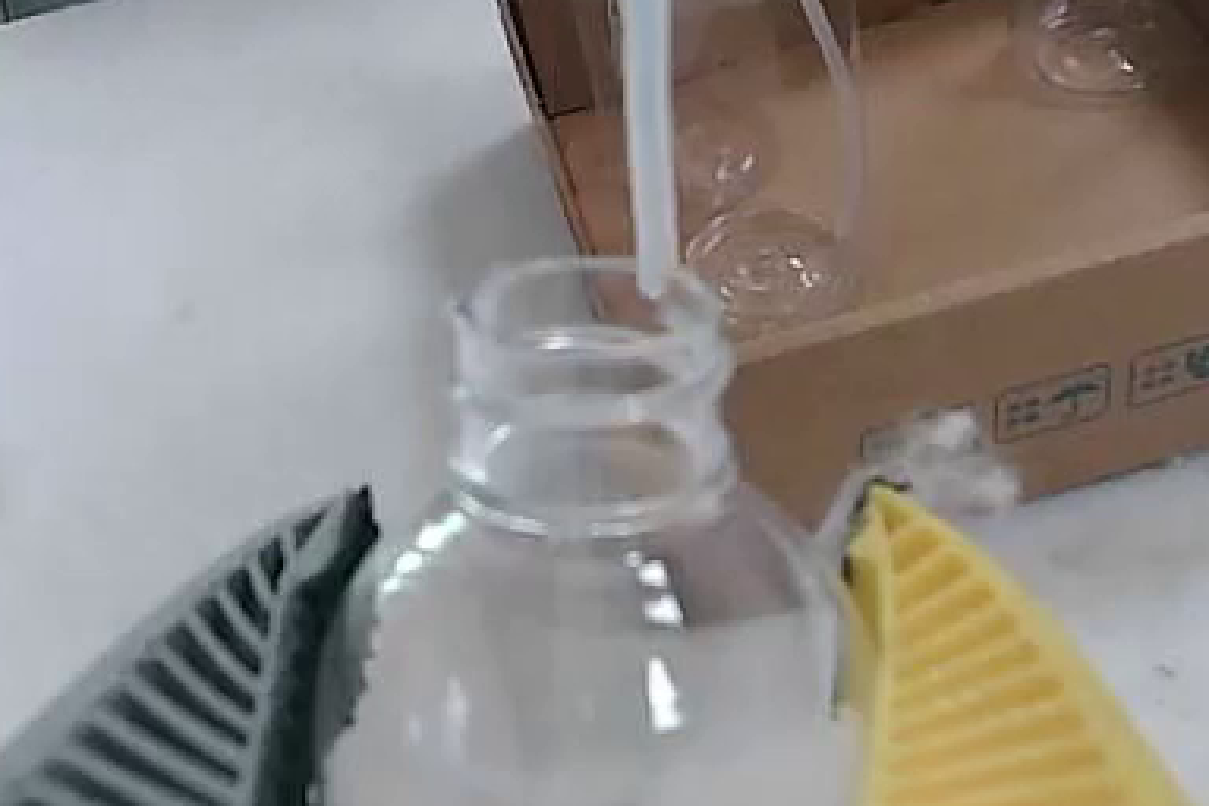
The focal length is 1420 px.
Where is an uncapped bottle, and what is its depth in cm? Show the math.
Pixel: (574, 725)
Endpoints: (340, 625), (846, 652)
Span in pixels = √((846 − 340)² + (652 − 625)²) = 507 px
Physical span ≈ 4.2 cm
Depth = focal length × physical span / span in pixels = 1420 × 4.2 / 507 = 11.8 cm
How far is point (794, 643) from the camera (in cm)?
11.7
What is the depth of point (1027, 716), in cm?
10.1
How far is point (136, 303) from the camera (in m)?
0.339
